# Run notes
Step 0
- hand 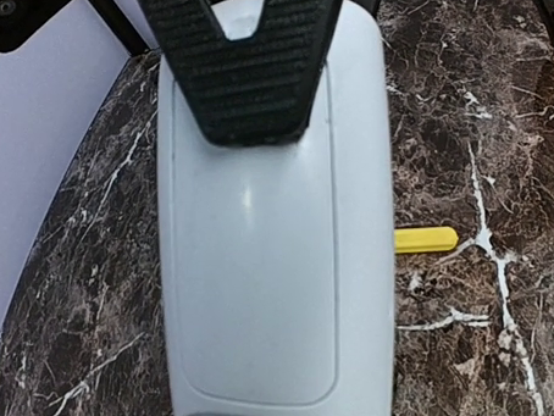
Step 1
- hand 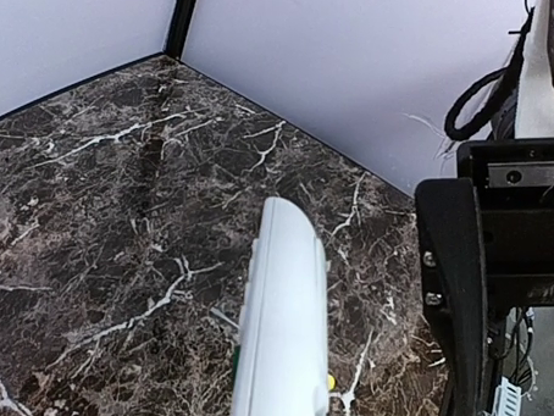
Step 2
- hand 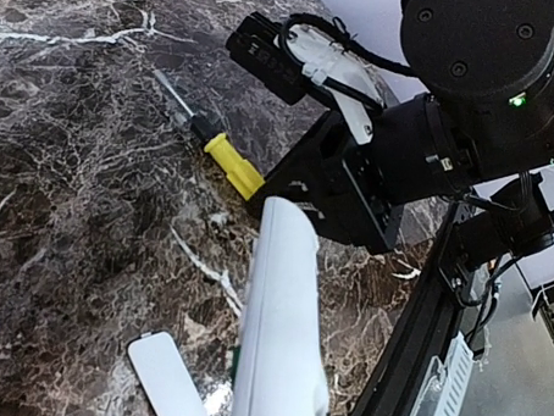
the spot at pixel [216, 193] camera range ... 286 millimeters.
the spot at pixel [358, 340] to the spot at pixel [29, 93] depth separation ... 96 millimeters.
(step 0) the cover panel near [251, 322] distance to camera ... 64 millimeters.
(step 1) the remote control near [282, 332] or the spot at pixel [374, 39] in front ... The remote control near [282, 332].
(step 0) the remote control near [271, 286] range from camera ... 63 millimeters.
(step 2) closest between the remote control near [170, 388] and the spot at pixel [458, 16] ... The spot at pixel [458, 16].
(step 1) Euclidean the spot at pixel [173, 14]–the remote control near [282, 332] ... 862 millimeters.
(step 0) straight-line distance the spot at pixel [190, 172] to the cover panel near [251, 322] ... 26 millimeters.
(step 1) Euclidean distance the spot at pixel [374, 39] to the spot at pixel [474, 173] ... 615 millimeters.
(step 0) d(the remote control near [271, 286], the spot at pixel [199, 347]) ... 17 millimeters.
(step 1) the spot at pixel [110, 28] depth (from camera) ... 662 millimeters.
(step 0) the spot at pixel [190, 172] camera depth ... 68 millimeters.
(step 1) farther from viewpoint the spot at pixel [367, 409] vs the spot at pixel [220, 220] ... The spot at pixel [220, 220].
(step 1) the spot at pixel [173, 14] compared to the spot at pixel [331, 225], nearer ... The spot at pixel [331, 225].
